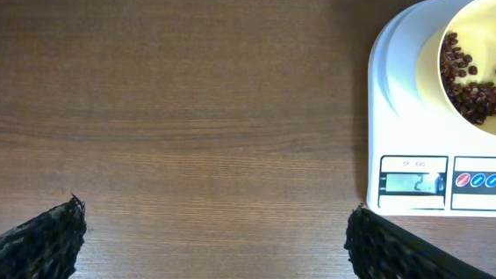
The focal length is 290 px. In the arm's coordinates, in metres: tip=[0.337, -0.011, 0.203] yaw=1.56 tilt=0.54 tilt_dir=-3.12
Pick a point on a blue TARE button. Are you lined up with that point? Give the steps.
Blue TARE button: at (478, 178)
Going straight down, the gripper lands at: (223, 169)
Gap right in the image ≈ 0.258 m
Gap up in the image ≈ -0.006 m
Image right, in the arm's axes = (cos(yaw), sin(yaw)) = (cos(1.56), sin(1.56)) = (0.011, 1.000)
Image up, in the arm's axes = (-sin(yaw), cos(yaw)) = (-1.000, 0.011)
Move = gap right × image right + gap up × image up = 0.258 × (0.011, 1.000) + (-0.006) × (-1.000, 0.011) = (0.009, 0.258) m
Goal = tip + move = (0.337, -0.011) + (0.009, 0.258) = (0.346, 0.247) m
Length of the move = √(0.009² + 0.258²) = 0.258 m
Lined up (within 0.02 m)? 0.258 ≥ 0.02, so no
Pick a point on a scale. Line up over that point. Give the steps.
Scale: at (434, 154)
Going straight down, the gripper lands at: (223, 169)
Gap right in the image ≈ 0.213 m
Gap up in the image ≈ 0.017 m
Image right, in the arm's axes = (cos(yaw), sin(yaw)) = (cos(1.56), sin(1.56)) = (0.011, 1.000)
Image up, in the arm's axes = (-sin(yaw), cos(yaw)) = (-1.000, 0.011)
Move = gap right × image right + gap up × image up = 0.213 × (0.011, 1.000) + 0.017 × (-1.000, 0.011) = (-0.015, 0.213) m
Goal = tip + move = (0.337, -0.011) + (-0.015, 0.213) = (0.322, 0.202) m
Length of the move = √((-0.015)² + 0.213²) = 0.214 m
Lined up before the move (within 0.02 m)? 0.214 ≥ 0.02, so no
